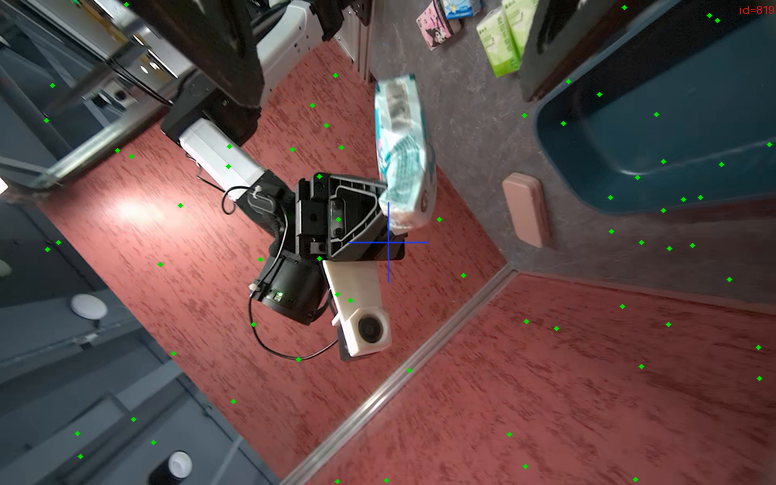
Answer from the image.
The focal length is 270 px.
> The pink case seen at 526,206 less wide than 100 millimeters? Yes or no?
Yes
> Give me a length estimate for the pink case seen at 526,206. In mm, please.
That's around 163 millimeters.
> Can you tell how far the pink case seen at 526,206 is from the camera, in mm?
Somewhere near 541 millimeters.
